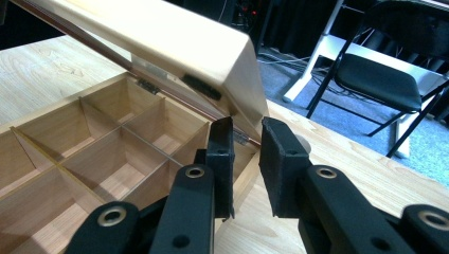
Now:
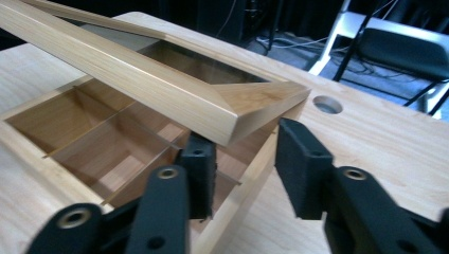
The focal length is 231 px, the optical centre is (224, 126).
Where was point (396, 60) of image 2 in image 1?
[371, 89]
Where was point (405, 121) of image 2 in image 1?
[369, 165]
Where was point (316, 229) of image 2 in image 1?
out of view
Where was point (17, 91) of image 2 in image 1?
out of view
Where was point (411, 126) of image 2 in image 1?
[375, 171]
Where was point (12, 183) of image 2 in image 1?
out of view
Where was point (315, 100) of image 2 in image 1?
hidden
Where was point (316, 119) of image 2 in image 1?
hidden
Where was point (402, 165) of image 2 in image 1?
hidden
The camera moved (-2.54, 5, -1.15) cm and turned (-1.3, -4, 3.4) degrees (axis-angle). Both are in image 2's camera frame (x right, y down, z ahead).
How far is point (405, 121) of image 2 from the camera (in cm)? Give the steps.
In image 1: (369, 165)
Lens distortion: small
With the camera's turn undone = (369, 165) rotated by (1.3, 4, -3.4) degrees = (394, 152)
Parallax in y = 152 - 121 = 31 px
Pixels from centre = 152 - 126 = 26 px
Depth = (focal length · move down - pixels from centre · move ahead) / parallax = (231 · 5 - 26 · (-1.15)) / 31 = (1155 - (-29.9)) / 31 = 1184.9 / 31 = 38.2 cm
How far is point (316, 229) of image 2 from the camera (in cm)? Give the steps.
In image 1: out of view, so can't triangulate
Depth ≈ 23.5 cm
